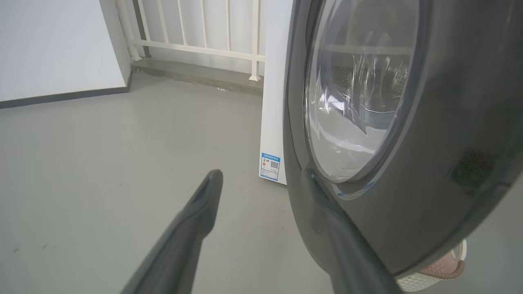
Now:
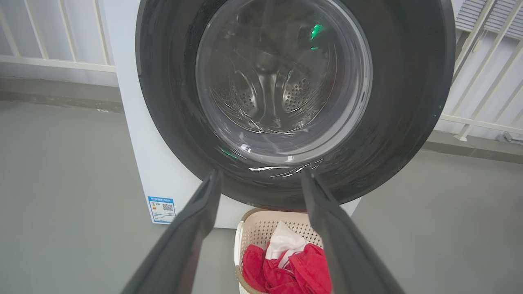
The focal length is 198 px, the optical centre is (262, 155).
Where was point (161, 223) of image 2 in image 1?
[264, 177]
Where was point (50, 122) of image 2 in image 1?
[186, 93]
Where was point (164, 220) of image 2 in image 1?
[268, 175]
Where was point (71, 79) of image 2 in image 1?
[199, 62]
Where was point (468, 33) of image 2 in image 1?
out of view
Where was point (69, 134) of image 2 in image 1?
[199, 103]
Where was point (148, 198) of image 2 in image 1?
[262, 154]
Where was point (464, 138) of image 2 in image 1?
out of view
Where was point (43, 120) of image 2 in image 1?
[182, 91]
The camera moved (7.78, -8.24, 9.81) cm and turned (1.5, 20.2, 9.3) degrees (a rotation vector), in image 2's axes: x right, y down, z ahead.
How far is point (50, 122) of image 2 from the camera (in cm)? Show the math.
In image 1: (186, 93)
Lens distortion: too large to triangulate
Estimated depth ~ 83.0 cm
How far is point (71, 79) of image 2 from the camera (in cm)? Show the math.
In image 1: (199, 62)
Lens distortion: too large to triangulate
Estimated depth ~ 109.2 cm
